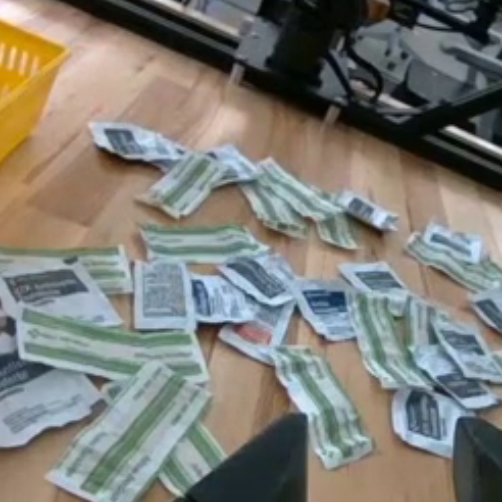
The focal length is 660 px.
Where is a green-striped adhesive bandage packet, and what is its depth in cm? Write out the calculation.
Location: (109, 466)
Edge pixels: (101, 416), (163, 463)
Size in pixels = √((163 − 101)² + (463 − 416)²) = 78 px
Physical size ≈ 3.4 cm
Distance from the camera = focal length × physical size / size in pixels = 660 × 3.4 / 78 = 28.8 cm
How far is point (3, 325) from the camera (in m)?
0.304
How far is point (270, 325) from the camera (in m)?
0.389
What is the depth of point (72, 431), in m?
0.277
